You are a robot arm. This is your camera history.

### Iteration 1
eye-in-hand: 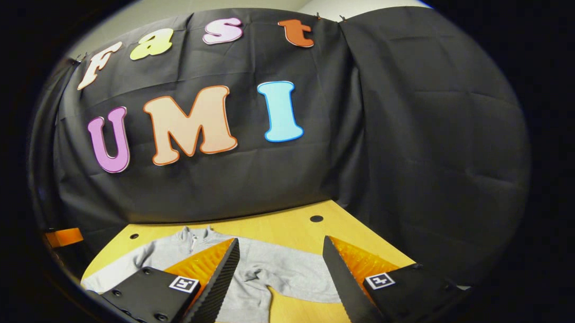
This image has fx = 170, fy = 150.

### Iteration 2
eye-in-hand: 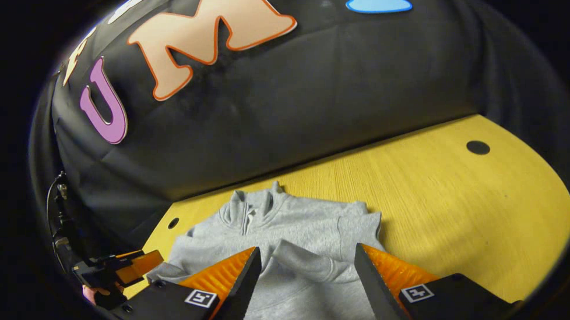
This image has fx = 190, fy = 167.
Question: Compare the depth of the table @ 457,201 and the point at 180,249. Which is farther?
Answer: point at 180,249

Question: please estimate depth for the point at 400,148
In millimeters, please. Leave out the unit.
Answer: 331

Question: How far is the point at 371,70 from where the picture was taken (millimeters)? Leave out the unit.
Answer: 286

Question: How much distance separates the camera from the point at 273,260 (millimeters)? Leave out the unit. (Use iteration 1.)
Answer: 384

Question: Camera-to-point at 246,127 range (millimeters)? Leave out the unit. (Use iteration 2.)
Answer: 391

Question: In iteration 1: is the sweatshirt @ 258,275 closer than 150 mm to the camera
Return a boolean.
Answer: False

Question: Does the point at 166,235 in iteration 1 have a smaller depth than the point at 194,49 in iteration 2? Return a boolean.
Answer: False

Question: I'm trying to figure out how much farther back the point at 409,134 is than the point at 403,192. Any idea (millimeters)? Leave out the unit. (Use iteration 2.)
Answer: 109

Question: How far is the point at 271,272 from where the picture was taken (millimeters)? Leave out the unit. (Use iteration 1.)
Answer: 336

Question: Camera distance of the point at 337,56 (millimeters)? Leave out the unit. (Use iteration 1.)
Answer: 833

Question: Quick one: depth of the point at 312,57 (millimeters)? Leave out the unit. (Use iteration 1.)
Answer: 778

